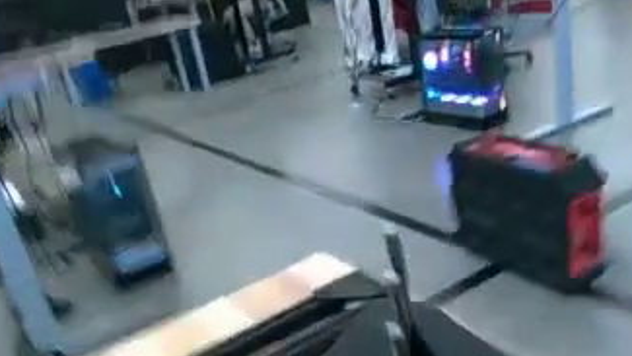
<question>Which sits further from the lens, the spot at (316, 28) or the spot at (409, 65)?</question>
<answer>The spot at (316, 28) lies farther out.</answer>
<question>Is the spot at (354, 90) nearer to the camera than the spot at (133, 259), or the other way round?</question>
<answer>The spot at (133, 259), by the look of it.</answer>
<question>What is the distance between the spot at (354, 90) and the spot at (158, 224), measured point to point? No need to be exact.</question>
<answer>~8 ft</answer>
<question>What depth does the camera see the spot at (467, 158) at? No need to be exact.</question>
<answer>6 ft.</answer>
<question>Camera distance of the spot at (456, 32)? No need to be exact.</question>
<answer>About 11 ft from the camera.</answer>
<question>In three-dimensional space, how far apart are the spot at (467, 158) and the spot at (133, 259)? No need to be exact.</question>
<answer>roughly 4 ft</answer>
<question>What's the distance from my viewpoint to the spot at (158, 224)? No need to be exact.</question>
<answer>It's roughly 8 ft from the lens.</answer>
